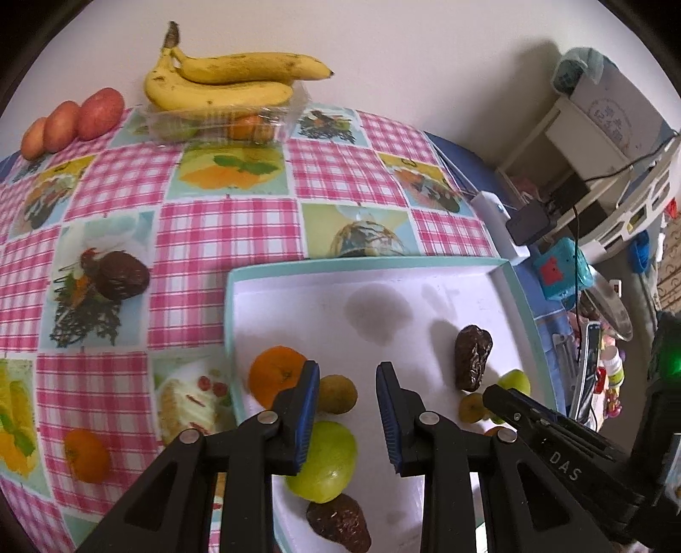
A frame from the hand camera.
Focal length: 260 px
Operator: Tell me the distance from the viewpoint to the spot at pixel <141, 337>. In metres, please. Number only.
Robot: 0.135
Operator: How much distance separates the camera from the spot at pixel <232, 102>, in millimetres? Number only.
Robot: 180
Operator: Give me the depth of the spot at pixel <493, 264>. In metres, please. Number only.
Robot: 0.259
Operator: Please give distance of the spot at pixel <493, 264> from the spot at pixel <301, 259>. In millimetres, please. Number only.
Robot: 210
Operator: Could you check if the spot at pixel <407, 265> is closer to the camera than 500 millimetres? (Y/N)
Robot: Y
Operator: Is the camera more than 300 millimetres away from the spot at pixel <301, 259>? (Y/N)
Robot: N
